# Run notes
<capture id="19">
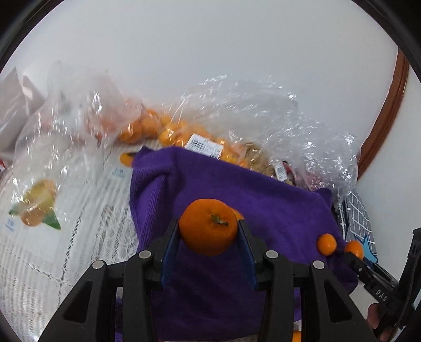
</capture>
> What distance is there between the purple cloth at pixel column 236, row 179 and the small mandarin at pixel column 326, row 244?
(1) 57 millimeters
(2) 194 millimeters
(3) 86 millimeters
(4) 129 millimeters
2
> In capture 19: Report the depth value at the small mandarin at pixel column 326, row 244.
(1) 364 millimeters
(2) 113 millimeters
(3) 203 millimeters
3
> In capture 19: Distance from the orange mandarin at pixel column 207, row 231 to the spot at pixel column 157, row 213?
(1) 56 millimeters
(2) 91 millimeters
1
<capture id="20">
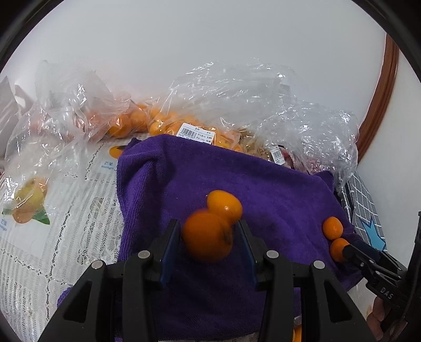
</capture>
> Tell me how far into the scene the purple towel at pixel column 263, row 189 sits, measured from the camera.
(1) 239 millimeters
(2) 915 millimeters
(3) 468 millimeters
1
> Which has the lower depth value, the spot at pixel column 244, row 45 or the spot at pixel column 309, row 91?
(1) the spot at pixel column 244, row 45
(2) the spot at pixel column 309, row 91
1
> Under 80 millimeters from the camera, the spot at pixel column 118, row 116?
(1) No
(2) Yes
1
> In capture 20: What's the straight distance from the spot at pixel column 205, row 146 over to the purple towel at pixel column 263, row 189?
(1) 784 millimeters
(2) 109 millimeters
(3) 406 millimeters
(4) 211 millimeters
2
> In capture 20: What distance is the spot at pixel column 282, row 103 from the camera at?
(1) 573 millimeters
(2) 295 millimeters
2
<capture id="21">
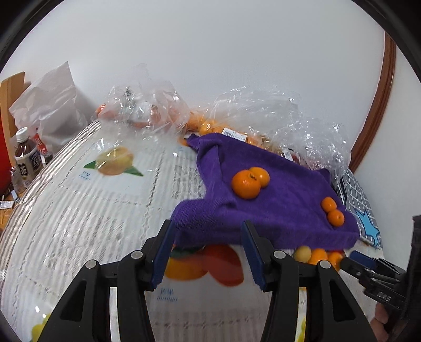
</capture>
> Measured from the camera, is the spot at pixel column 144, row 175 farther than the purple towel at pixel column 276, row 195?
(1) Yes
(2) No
2
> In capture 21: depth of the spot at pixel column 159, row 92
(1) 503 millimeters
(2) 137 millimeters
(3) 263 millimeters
3
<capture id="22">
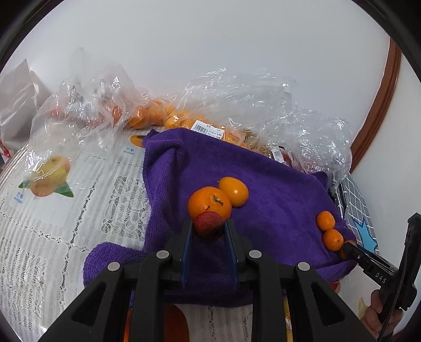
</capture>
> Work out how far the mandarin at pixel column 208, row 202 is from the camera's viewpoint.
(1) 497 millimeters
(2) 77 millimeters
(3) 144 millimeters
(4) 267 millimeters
3
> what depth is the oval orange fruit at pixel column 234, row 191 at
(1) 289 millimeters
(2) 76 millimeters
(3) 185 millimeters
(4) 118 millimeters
3
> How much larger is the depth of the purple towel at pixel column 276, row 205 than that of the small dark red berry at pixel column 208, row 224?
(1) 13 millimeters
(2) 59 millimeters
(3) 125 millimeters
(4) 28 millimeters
3
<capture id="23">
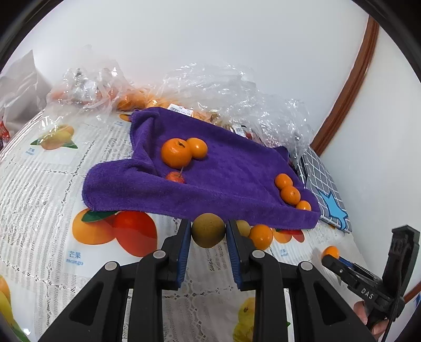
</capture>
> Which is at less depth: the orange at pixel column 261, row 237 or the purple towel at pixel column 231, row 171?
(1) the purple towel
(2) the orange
2
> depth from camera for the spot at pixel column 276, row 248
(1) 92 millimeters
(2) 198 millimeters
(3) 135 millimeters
2
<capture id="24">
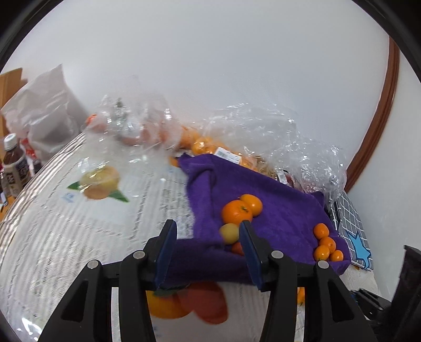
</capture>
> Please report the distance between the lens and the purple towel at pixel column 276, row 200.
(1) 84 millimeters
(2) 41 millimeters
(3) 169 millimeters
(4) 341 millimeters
4
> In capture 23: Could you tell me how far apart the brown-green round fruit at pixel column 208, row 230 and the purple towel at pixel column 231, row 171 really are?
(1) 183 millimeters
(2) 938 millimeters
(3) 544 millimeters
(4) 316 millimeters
1
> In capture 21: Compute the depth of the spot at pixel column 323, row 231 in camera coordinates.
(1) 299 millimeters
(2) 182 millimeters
2
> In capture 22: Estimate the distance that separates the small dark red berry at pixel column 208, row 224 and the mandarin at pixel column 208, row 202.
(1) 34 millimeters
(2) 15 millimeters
1
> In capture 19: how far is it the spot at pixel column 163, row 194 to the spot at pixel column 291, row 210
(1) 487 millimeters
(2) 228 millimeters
2
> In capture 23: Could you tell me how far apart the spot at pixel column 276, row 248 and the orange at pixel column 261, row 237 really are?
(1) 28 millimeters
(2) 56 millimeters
2
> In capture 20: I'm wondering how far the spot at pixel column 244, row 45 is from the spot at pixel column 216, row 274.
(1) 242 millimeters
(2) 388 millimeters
2
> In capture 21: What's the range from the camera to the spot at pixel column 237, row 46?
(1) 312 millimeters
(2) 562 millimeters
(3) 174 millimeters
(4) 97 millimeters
1
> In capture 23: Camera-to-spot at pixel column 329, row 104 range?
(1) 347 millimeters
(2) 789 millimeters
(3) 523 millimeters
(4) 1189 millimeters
3
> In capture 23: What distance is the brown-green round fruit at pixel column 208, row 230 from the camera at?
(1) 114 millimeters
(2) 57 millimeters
1
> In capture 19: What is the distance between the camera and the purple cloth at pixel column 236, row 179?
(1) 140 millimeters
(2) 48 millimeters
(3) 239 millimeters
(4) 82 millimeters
3
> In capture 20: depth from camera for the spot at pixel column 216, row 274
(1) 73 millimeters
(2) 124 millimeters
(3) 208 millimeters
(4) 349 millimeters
2
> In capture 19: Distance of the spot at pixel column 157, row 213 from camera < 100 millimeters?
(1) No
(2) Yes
1
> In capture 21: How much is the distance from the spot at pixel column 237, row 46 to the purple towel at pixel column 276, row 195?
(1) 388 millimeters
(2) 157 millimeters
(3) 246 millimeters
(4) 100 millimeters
1
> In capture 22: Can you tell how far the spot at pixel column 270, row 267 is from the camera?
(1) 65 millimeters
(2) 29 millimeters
1
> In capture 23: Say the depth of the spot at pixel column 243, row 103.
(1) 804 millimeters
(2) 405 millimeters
2
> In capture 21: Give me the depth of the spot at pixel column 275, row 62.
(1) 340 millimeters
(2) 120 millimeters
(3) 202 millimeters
1
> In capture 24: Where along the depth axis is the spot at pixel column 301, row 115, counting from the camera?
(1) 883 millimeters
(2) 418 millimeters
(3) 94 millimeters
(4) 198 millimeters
2
